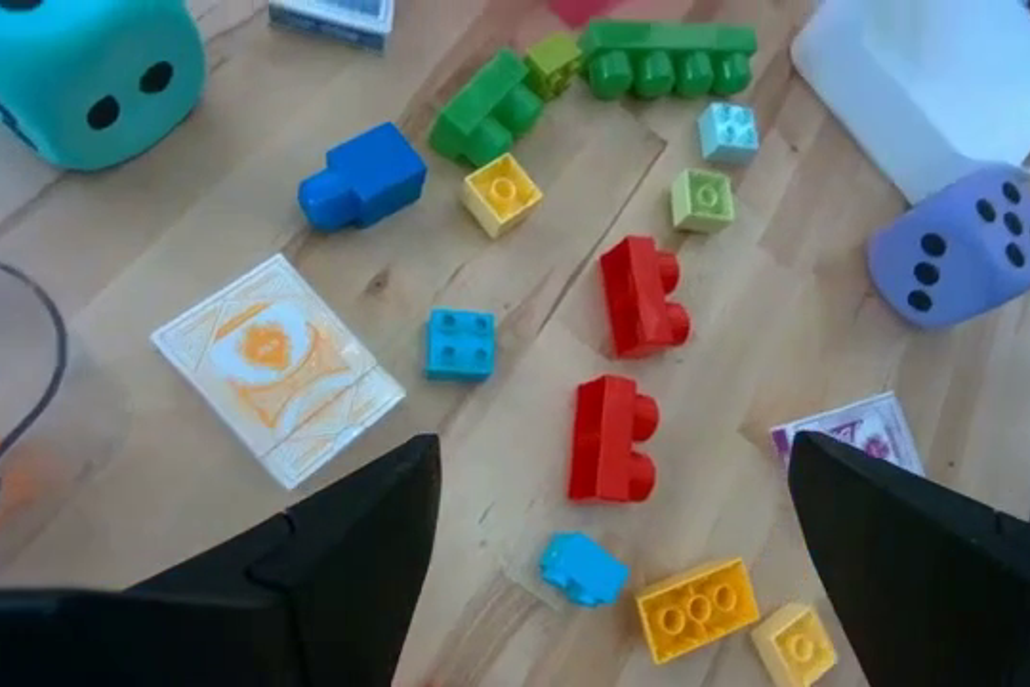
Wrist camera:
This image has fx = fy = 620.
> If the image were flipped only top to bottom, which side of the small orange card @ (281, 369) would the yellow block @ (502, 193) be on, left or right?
Right.
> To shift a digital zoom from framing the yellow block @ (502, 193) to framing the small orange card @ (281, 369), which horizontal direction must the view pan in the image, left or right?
Left.
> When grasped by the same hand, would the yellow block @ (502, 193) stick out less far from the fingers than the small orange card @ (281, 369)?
Yes.
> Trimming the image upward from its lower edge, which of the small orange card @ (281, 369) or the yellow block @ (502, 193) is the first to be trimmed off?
The small orange card.
